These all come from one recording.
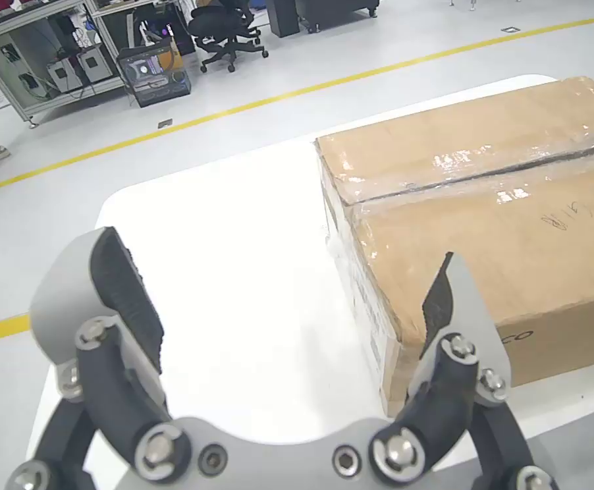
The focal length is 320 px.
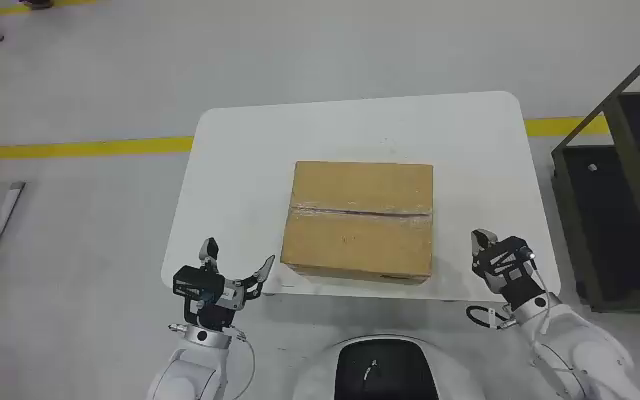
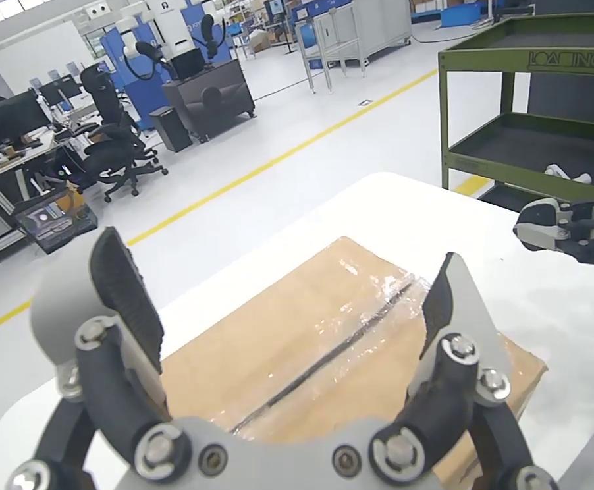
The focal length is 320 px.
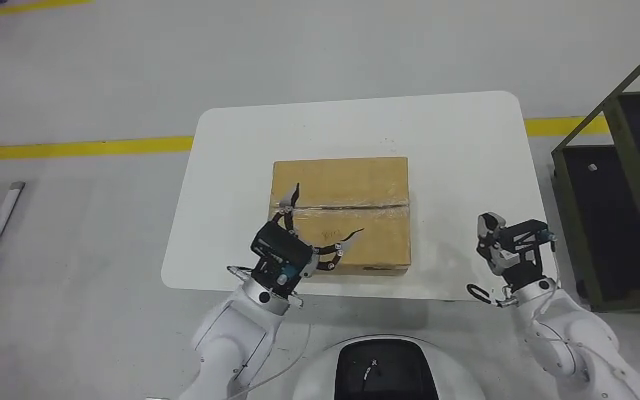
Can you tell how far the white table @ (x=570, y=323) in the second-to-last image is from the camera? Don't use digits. Forty-one centimetres.
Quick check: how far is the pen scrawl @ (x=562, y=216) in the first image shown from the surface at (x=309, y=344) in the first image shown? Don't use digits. Twenty-five centimetres.
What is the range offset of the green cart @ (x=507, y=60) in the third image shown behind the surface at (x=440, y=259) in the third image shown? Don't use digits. Twenty-two centimetres.
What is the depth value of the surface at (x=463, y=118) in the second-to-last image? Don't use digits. Two hundred thirty-one centimetres.
